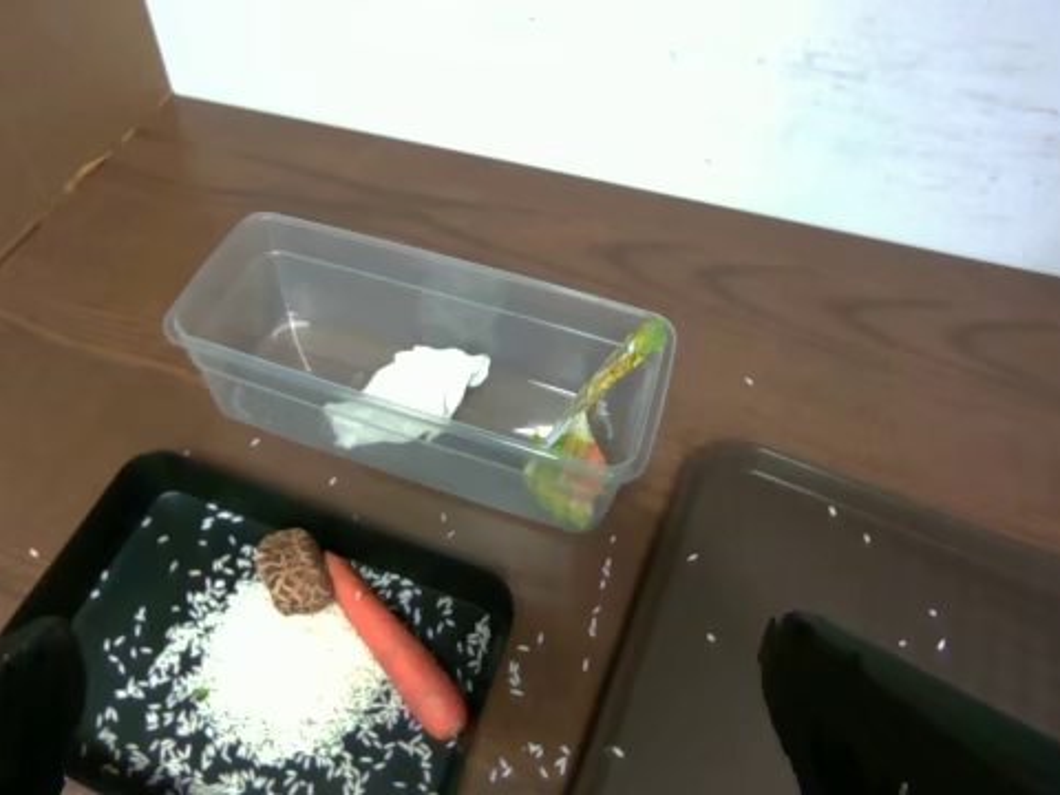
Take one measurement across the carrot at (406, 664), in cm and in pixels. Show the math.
Physical size ≈ 13.0 cm
Edges: (327, 558), (458, 733)
Size in the image = √((458 - 327)² + (733 - 558)²) = 219 px
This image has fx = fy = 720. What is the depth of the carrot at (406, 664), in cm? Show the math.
Depth = focal length · physical size / size in the image = 720 · 13.0 / 219 = 42.7 cm
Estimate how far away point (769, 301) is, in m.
0.604
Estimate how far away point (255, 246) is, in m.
0.534
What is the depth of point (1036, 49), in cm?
50.4
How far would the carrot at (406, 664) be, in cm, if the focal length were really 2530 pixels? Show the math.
Depth = focal length · physical size / size in the image = 2530 · 13.0 / 219 = 150.2 cm
